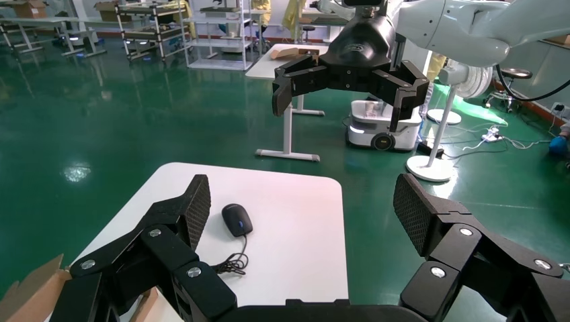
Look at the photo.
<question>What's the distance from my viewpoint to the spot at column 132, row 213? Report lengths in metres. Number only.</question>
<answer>0.79</answer>
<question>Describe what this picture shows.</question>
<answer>A robot gripper is held over a white table with a computer mouse on it, in a large workshop-like room with another robot arm, shelves and tables in the background.</answer>
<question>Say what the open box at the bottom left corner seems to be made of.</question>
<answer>Brown cardboard.</answer>
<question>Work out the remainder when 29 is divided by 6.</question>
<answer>The remainder is 5.</answer>
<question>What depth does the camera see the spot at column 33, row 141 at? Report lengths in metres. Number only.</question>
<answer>2.93</answer>
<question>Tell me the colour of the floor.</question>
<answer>The floor is green.</answer>
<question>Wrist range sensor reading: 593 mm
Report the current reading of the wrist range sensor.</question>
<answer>593 mm.</answer>
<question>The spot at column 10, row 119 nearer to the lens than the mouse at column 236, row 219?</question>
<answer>no</answer>
